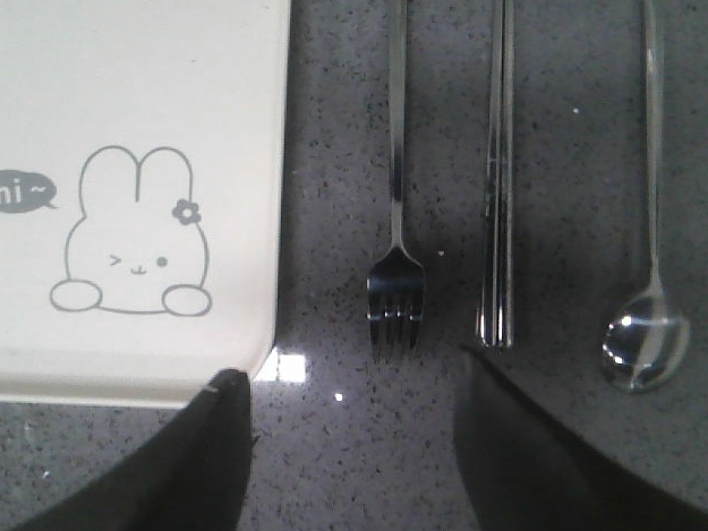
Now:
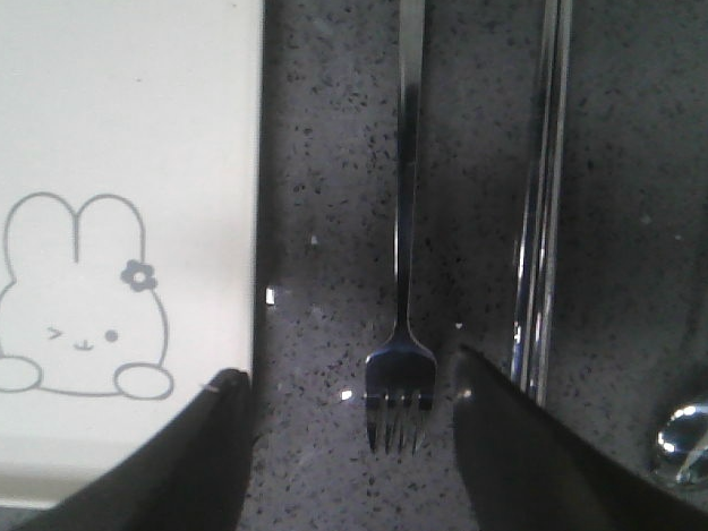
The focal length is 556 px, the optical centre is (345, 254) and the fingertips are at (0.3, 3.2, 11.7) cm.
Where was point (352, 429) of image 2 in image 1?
[358, 343]
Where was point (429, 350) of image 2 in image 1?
[418, 262]
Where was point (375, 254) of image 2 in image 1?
[373, 196]
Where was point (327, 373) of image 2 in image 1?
[336, 293]
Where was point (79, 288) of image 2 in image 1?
[138, 222]
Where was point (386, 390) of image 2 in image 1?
[385, 307]
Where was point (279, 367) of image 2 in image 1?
[297, 289]
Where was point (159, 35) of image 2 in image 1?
[209, 29]
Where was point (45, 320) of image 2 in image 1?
[108, 249]
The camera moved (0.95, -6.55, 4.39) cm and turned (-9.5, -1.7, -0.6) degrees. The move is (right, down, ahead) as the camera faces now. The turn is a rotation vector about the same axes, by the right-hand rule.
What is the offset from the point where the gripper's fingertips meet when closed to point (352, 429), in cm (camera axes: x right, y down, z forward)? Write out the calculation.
Match in image 1: (358, 343)
Lens distortion: small
With the camera's turn undone = (358, 343) rotated by (9.5, 1.7, 0.6) degrees = (374, 250)
Disparity in y = 250 - 429 = -179 px
Pixels from centre = 250 - 254 = -4 px
Depth = (focal length * move down - pixels from centre * move ahead) / disparity = (556 * (-6.55) - (-4) * 4.39) / (-179) = (-3641.8 - (-17.56)) / (-179) = -3624.24 / (-179) = 20.2 cm
Right of the camera = (x - centre x) * depth / focal length = (352 - 345) * 20.2 / 556 = 0.3 cm
Down from the camera = (y - centre y) * depth / focal length = (429 - 254) * 20.2 / 556 = 6.4 cm
Offset = (right, down, depth) - fingertips = (0.3, 6.4, 20.2) - (0.3, 3.2, 11.7) = (0.0, 3.2, 8.5) cm
Is that point where the fingertips would close? no
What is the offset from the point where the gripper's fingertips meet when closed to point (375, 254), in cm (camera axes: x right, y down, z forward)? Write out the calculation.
Match in image 1: (373, 196)
Lens distortion: small
With the camera's turn undone = (373, 196) rotated by (9.5, 1.7, 0.6) degrees = (392, 100)
Disparity in y = 100 - 254 = -154 px
Pixels from centre = 100 - 254 = -154 px
Depth = (focal length * move down - pixels from centre * move ahead) / disparity = (556 * (-6.55) - (-154) * 4.39) / (-154) = (-3641.8 - (-676.06)) / (-154) = -2965.74 / (-154) = 19.3 cm
Right of the camera = (x - centre x) * depth / focal length = (375 - 345) * 19.3 / 556 = 1.0 cm
Down from the camera = (y - centre y) * depth / focal length = (254 - 254) * 19.3 / 556 = 0.0 cm
Offset = (right, down, depth) - fingertips = (1.0, 0.0, 19.3) - (0.3, 3.2, 11.7) = (0.7, -3.2, 7.6) cm
Is that point where the fingertips would close? no
